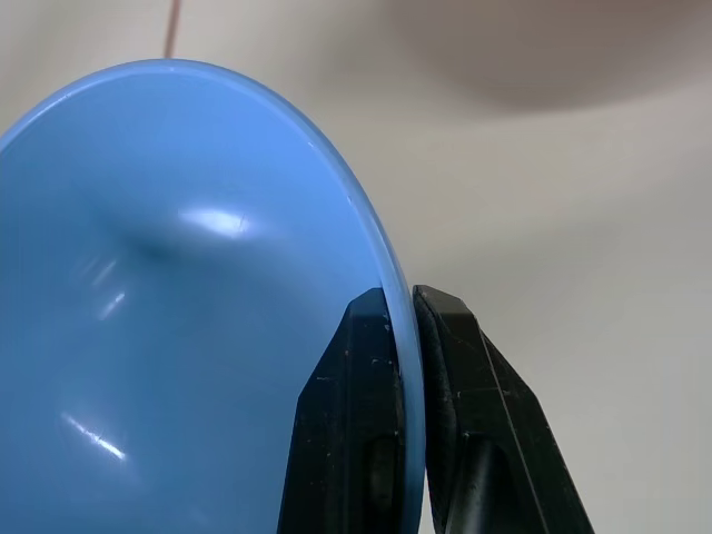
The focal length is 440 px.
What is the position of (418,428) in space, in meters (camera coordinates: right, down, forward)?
(0.010, 0.025, 0.067)

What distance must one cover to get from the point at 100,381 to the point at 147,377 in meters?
0.02

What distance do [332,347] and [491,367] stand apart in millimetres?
25

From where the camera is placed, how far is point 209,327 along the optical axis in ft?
0.44

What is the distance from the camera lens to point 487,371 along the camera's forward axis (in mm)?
67

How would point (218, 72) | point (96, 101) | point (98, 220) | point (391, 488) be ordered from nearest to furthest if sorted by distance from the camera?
point (391, 488)
point (218, 72)
point (96, 101)
point (98, 220)

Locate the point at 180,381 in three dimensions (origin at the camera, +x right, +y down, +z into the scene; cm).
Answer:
(-5.3, 3.5, 13.4)

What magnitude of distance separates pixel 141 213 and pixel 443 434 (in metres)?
0.11

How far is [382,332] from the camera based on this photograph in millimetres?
72

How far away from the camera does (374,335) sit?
0.07m

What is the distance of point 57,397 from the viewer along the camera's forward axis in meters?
0.14

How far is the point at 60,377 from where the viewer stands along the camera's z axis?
13.6cm

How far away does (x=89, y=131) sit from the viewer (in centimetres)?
11.1

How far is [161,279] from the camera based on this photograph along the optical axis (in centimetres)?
13.9

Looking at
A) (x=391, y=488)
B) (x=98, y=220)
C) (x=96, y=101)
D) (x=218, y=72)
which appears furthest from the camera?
(x=98, y=220)

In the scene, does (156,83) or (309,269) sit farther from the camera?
(309,269)

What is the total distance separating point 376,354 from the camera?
6.9 cm

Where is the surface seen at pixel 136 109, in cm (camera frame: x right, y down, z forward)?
(-5.2, -3.8, 10.3)

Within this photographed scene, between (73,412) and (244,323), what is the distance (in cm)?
6.4

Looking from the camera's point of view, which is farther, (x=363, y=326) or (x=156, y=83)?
(x=156, y=83)

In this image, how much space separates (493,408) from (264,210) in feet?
0.26

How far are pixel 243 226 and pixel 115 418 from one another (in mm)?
75

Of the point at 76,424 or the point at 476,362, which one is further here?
the point at 76,424
